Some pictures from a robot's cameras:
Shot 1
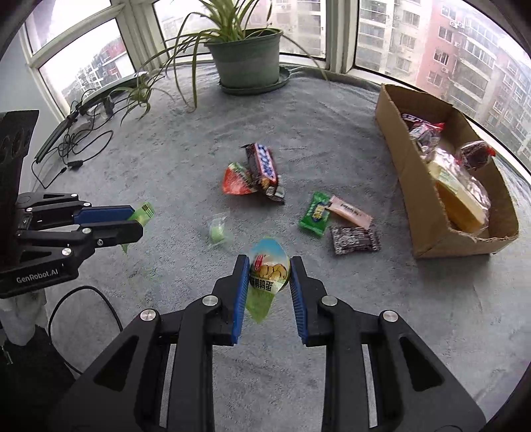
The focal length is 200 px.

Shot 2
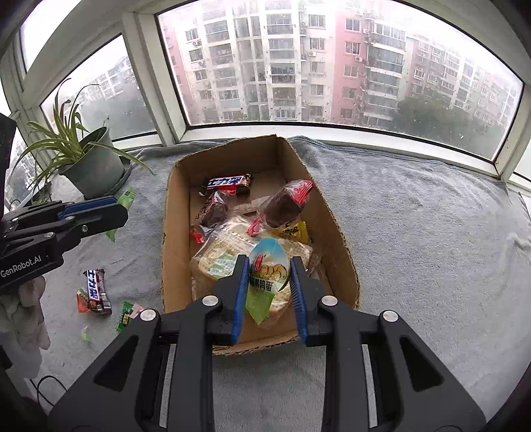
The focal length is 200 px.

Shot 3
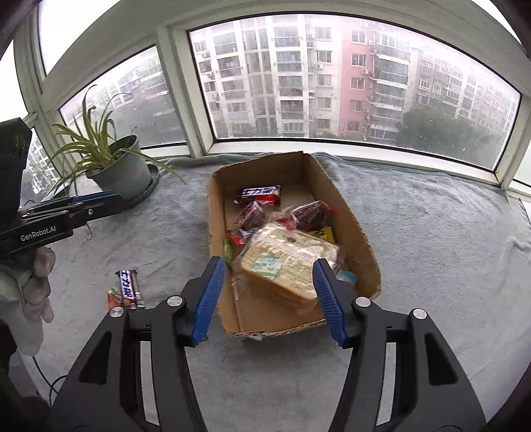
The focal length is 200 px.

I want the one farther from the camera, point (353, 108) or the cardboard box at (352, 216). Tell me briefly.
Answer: Looks like point (353, 108).
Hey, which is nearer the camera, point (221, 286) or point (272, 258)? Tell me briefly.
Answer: Point (221, 286), it seems.
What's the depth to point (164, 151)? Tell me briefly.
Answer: 49.6 cm.
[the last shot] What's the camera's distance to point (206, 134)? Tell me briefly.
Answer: I'd say 43.8 cm.
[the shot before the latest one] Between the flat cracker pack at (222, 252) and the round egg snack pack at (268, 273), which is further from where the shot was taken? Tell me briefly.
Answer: the flat cracker pack
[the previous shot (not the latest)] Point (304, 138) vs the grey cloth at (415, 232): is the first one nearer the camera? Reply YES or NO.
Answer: NO
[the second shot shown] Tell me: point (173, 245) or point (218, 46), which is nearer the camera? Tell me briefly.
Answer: Point (173, 245) is in front.
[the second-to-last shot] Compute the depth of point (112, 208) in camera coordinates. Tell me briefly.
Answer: The camera is 11.8 cm from point (112, 208).
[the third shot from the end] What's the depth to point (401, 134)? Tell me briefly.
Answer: It's about 18.7 cm away.
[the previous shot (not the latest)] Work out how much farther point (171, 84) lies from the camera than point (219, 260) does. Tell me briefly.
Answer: Depth difference is 12.2 cm.
